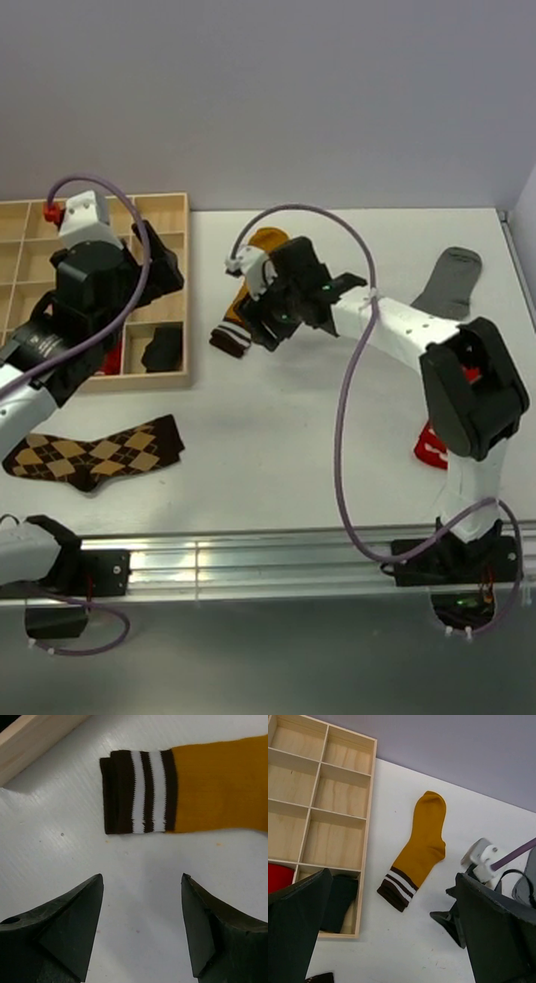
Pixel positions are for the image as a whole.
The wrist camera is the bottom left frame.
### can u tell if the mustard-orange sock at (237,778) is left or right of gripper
It's right for the mustard-orange sock at (237,778).

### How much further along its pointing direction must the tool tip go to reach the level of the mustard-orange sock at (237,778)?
About 10.0 cm along the axis.

